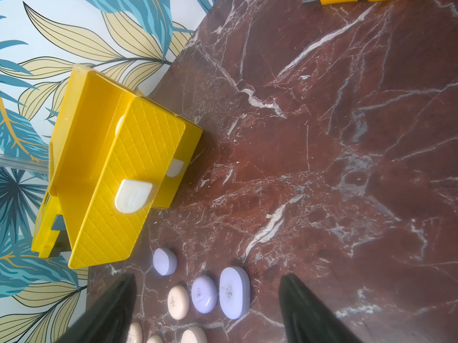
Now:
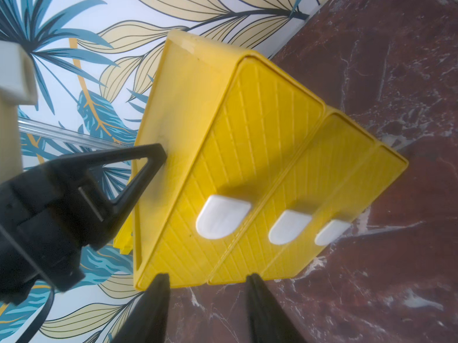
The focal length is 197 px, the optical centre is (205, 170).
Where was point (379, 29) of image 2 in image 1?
[192, 70]
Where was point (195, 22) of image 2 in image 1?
[99, 61]
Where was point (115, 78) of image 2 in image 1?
[33, 99]
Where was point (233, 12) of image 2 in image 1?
[124, 57]
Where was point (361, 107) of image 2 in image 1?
[188, 106]
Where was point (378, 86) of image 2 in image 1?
[193, 96]
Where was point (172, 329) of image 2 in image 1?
hidden
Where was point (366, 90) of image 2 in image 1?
[189, 98]
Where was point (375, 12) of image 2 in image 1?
[191, 63]
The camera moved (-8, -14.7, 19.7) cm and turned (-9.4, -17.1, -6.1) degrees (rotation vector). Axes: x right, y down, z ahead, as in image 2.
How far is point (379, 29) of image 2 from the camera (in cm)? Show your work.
Match in image 1: (192, 70)
Lens distortion: small, but non-square pixels can throw off triangulation
Estimated depth ≈ 24.9 cm
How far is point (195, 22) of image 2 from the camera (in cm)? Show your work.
Match in image 1: (99, 61)
Lens distortion: small, but non-square pixels can throw off triangulation
Estimated depth ≈ 39.1 cm
